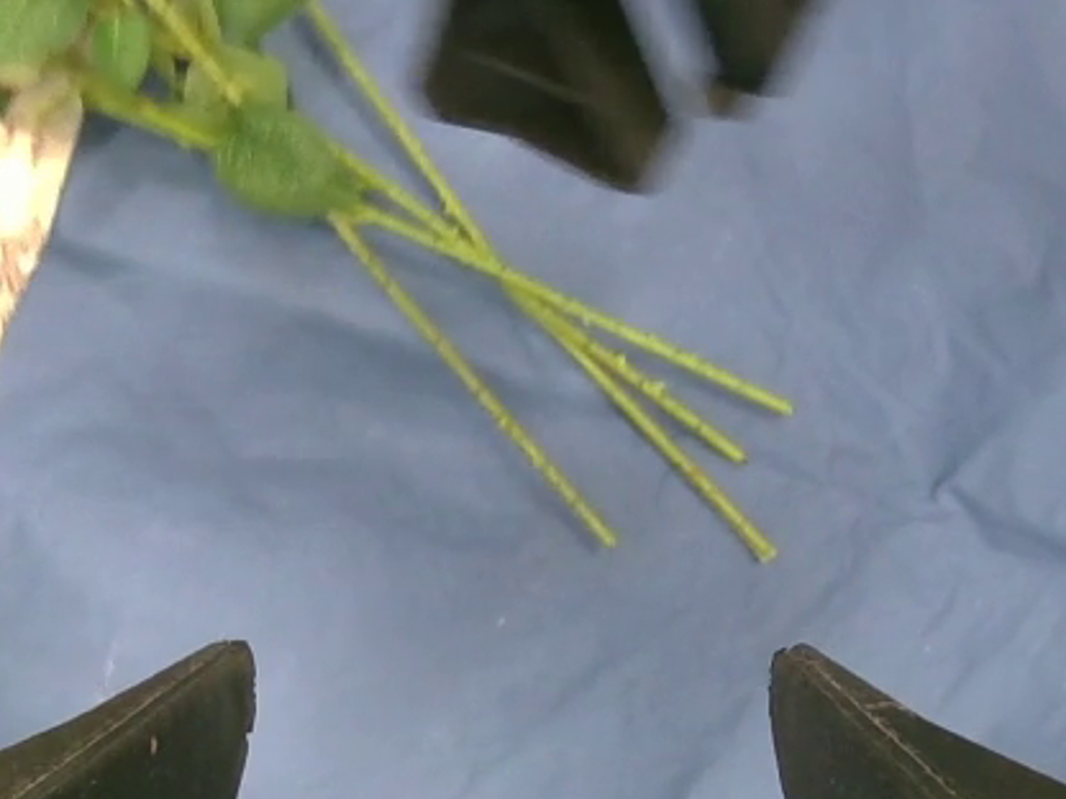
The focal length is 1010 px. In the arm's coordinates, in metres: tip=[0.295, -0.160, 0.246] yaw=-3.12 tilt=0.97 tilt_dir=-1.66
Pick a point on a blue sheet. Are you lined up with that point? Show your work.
Blue sheet: pixel (1036, 247)
Going straight down, the gripper lands at: (432, 643)
Error right in the picture: about 0.258 m
Error up in the picture: about 0.169 m
Picture right, in the arm's axes = (cos(yaw), sin(yaw)) = (cos(-3.12), sin(-3.12)) = (-1.000, -0.022)
Picture up, in the arm's axes = (-sin(yaw), cos(yaw)) = (0.022, -1.000)
Move = error right * picture right + error up * picture up = 0.258 * (-1.000, -0.022) + 0.169 * (0.022, -1.000) = (-0.254, -0.175) m
New position = tip + move = (0.295, -0.160) + (-0.254, -0.175) = (0.041, -0.335) m
Length of the move = sqrt((-0.254)^2 + (-0.175)^2) = 0.308 m
Lined up (within 0.02 m)? 0.308 >= 0.02, so no
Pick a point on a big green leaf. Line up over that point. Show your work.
Big green leaf: pixel (278, 162)
Going straight down, the gripper lands at: (432, 643)
Error right in the picture: about -0.057 m
Error up in the picture: about 0.162 m
Picture right, in the arm's axes = (cos(yaw), sin(yaw)) = (cos(-3.12), sin(-3.12)) = (-1.000, -0.022)
Picture up, in the arm's axes = (-sin(yaw), cos(yaw)) = (0.022, -1.000)
Move = error right * picture right + error up * picture up = -0.057 * (-1.000, -0.022) + 0.162 * (0.022, -1.000) = (0.061, -0.161) m
New position = tip + move = (0.295, -0.160) + (0.061, -0.161) = (0.356, -0.321) m
Length of the move = sqrt(0.061^2 + (-0.161)^2) = 0.172 m
Lined up to begin with (within 0.02 m)? 0.172 >= 0.02, so no
